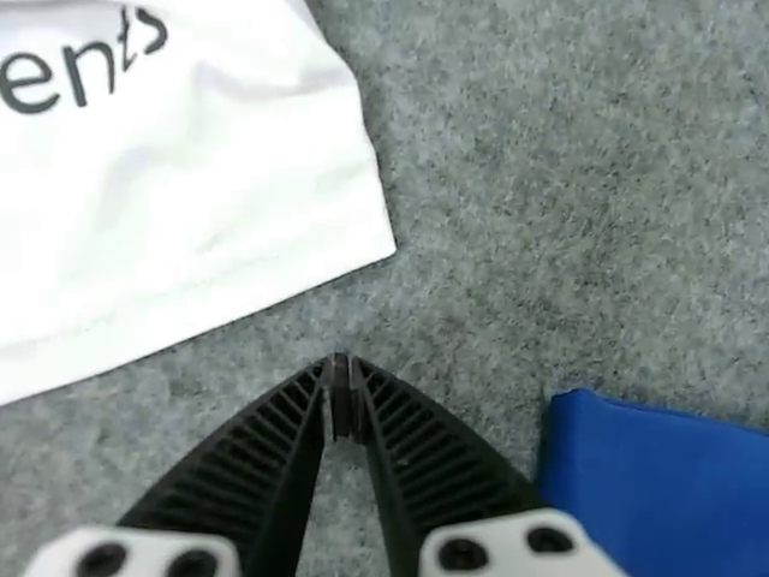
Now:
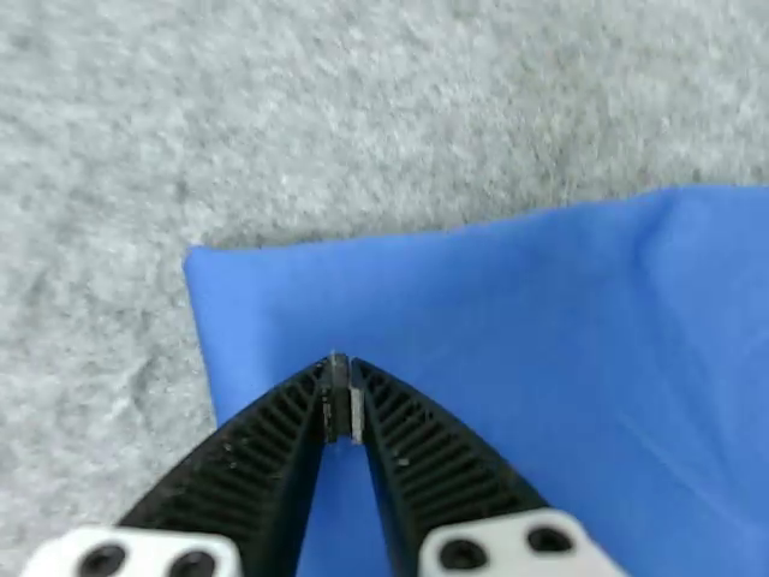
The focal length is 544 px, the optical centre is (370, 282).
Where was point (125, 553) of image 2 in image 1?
on the gripper
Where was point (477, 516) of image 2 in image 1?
on the gripper
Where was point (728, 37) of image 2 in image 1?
out of view
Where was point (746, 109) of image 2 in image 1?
out of view
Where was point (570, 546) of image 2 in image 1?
on the gripper
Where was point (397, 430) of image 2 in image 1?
on the gripper
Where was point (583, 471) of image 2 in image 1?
out of view
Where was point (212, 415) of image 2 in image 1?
hidden
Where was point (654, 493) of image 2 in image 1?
out of view
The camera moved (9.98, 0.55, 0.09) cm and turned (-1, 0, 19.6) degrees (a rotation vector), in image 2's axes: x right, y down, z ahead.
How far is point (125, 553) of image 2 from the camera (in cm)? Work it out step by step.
Same point in image 1: it moves with the camera, so can't triangulate
Estimated depth: about 7.2 cm
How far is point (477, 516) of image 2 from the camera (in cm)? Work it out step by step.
Same point in image 1: it moves with the camera, so can't triangulate
Estimated depth: about 8.1 cm
